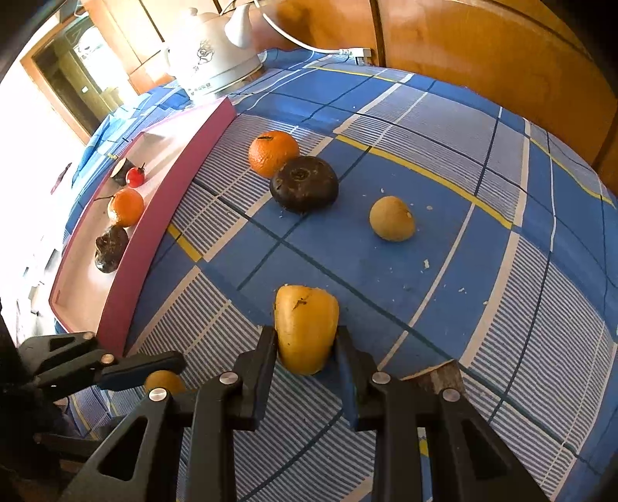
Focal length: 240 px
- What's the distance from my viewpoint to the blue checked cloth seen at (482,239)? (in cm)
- 12.6 cm
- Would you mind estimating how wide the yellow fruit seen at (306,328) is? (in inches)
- 1.2 in
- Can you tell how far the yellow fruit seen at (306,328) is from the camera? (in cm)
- 10.3 cm
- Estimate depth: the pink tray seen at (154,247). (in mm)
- 171 mm
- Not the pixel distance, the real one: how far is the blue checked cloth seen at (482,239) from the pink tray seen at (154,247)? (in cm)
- 25.0 cm
